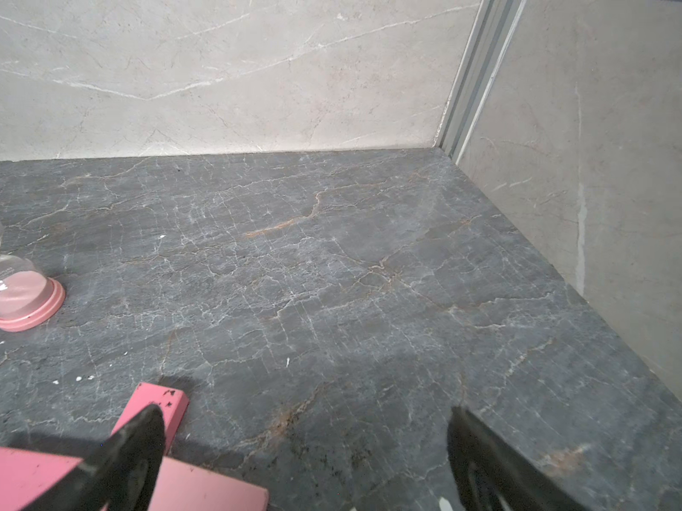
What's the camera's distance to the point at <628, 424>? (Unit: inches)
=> 7.8 in
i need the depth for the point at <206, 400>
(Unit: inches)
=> 6.7 in
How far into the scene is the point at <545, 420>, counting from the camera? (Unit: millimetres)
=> 193 mm
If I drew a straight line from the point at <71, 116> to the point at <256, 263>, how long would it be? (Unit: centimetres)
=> 33.7 cm
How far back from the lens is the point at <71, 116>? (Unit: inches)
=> 13.2 in
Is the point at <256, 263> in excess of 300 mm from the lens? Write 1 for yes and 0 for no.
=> 0
